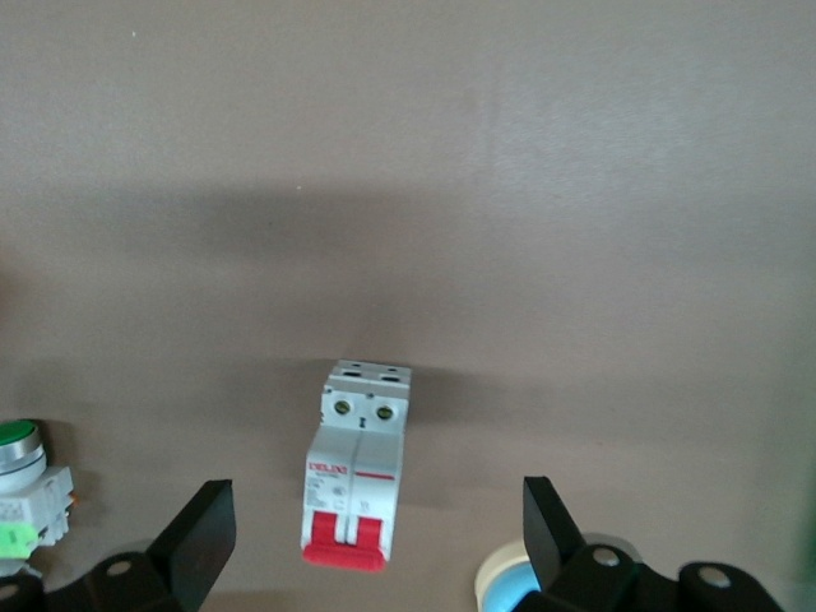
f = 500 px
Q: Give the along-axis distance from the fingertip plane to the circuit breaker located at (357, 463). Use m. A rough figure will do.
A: 0.03 m
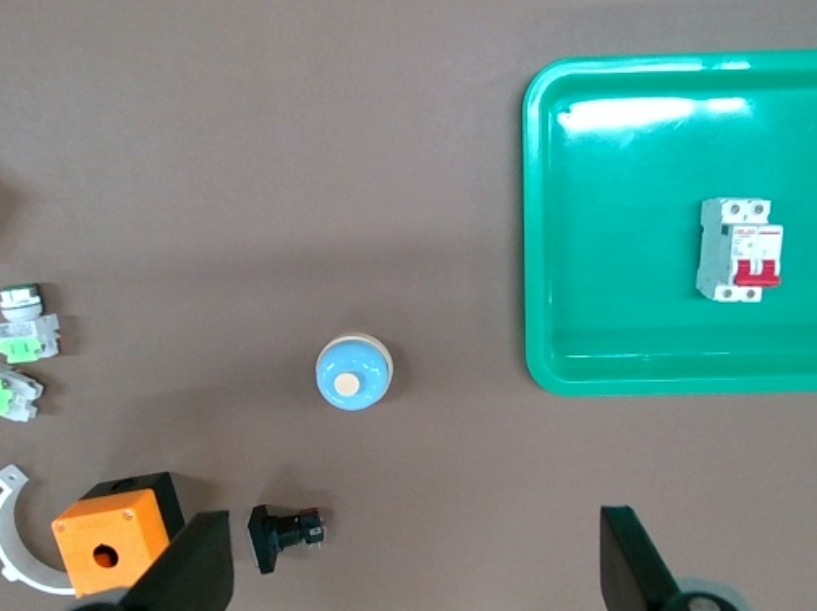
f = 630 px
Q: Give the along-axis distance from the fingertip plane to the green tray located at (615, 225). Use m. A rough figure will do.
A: 0.36 m
